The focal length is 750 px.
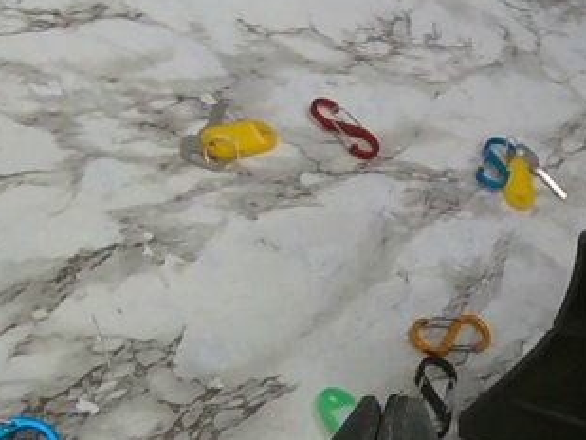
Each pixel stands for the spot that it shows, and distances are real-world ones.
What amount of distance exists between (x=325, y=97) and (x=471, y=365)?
0.640ft

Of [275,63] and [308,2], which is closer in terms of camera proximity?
[275,63]

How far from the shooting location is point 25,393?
31.3 centimetres

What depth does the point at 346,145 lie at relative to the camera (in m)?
0.47

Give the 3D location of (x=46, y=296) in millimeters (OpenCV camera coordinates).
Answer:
(-106, 35, 344)

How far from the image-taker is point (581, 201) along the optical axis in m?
0.52

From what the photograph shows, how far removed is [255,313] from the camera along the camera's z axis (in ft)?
1.22

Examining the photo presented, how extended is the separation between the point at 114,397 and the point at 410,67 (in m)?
0.34

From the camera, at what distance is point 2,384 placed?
12.30 inches

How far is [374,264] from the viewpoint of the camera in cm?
41.8

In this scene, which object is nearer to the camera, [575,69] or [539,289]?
[539,289]

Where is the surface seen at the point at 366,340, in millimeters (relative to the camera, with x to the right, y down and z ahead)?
(38, 62, 383)

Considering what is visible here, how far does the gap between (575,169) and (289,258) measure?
10.51 inches

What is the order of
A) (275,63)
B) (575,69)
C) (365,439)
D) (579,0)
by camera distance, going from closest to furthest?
(365,439) < (275,63) < (575,69) < (579,0)

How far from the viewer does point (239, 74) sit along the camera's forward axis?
480mm

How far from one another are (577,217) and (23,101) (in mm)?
353

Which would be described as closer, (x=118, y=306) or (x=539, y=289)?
(x=118, y=306)

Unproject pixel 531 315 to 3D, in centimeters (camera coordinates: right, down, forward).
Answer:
(14.5, 5.7, 43.5)

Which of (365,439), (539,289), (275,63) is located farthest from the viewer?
(275,63)

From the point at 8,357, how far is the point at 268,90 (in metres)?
0.23

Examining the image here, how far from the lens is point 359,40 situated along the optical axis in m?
0.55

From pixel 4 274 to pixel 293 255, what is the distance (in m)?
0.14

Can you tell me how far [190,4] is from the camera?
1.659 feet
